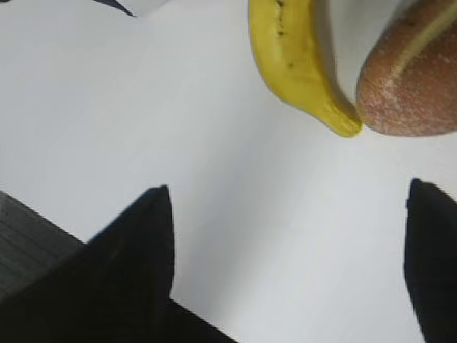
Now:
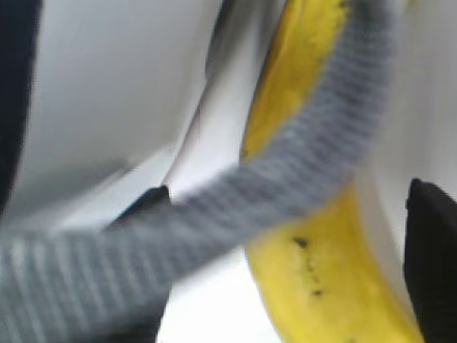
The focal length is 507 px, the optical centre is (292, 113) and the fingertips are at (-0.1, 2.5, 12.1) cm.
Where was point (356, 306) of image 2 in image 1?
[299, 48]
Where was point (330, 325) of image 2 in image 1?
[282, 53]
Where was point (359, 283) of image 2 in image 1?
[303, 37]
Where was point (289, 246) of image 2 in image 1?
[273, 3]
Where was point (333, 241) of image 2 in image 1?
[297, 10]
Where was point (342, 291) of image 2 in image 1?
[294, 37]
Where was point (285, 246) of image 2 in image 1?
[270, 2]
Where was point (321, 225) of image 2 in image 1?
out of view
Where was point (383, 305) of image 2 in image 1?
[313, 54]
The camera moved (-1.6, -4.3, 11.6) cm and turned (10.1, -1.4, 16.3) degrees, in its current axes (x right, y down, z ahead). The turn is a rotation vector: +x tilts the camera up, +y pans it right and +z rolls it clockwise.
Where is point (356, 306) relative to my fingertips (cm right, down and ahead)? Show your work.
In image 1: (299, 48)
Lens distortion: small
Corrected for the turn = (299, 48) rotated by (-10.1, 1.4, -16.3) degrees = (305, 135)
Shift in y = 135 − 306 = -171 px
Pixels from centre = 135 − 113 = 22 px
Depth = (focal length × move down − pixels from centre × move ahead) ÷ shift = (507 × (-4.3) − 22 × 11.6) ÷ (-171) = (-2180.1 − 255.2) ÷ (-171) = -2435.3 ÷ (-171) = 14.2 cm
Right of the camera = (x − centre x) × depth ÷ focal length = (356 − 292) × 14.2 ÷ 507 = 1.8 cm
Down from the camera = (y − centre y) × depth ÷ focal length = (306 − 113) × 14.2 ÷ 507 = 5.4 cm
From the fingertips = (right, down, depth) − fingertips = (1.8, 5.4, 14.2) − (-0.1, 2.5, 12.1) = (1.9, 2.9, 2.1) cm
Is that point where the fingertips would close? no
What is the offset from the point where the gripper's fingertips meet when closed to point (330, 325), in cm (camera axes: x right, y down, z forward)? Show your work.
In image 1: (282, 53)
Lens distortion: small
Corrected for the turn = (282, 53) rotated by (-10.1, 1.4, -16.3) degrees = (291, 145)
Shift in y = 145 − 325 = -180 px
Pixels from centre = 145 − 113 = 32 px
Depth = (focal length × move down − pixels from centre × move ahead) ÷ shift = (507 × (-4.3) − 32 × 11.6) ÷ (-180) = (-2180.1 − 371.2) ÷ (-180) = -2551.3 ÷ (-180) = 14.2 cm
Right of the camera = (x − centre x) × depth ÷ focal length = (330 − 292) × 14.2 ÷ 507 = 1.1 cm
Down from the camera = (y − centre y) × depth ÷ focal length = (325 − 113) × 14.2 ÷ 507 = 5.9 cm
From the fingertips = (right, down, depth) − fingertips = (1.1, 5.9, 14.2) − (-0.1, 2.5, 12.1) = (1.2, 3.4, 2.1) cm
Is that point where the fingertips would close? no
